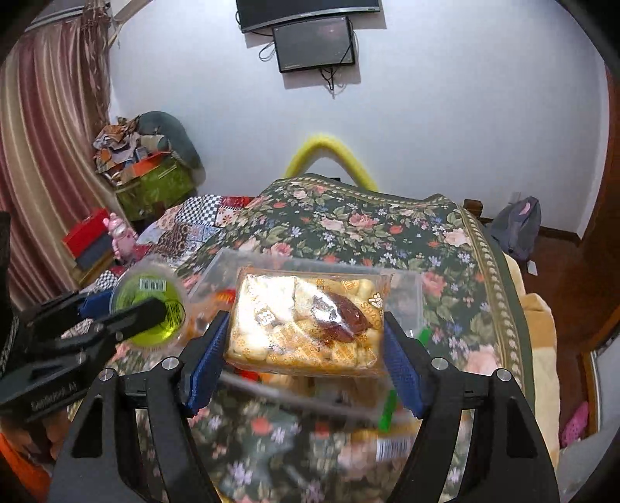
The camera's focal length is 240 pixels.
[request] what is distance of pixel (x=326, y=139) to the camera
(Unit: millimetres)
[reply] Approximately 1236 millimetres.
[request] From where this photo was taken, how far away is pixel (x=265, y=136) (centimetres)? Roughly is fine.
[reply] Approximately 131 centimetres.
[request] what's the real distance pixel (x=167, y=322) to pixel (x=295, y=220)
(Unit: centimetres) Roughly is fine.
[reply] Approximately 37 centimetres.
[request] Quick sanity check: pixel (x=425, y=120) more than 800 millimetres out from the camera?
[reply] Yes.
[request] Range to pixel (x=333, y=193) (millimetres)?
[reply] Approximately 588 millimetres.
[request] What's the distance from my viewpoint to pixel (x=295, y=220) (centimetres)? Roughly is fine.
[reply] Approximately 48 centimetres.
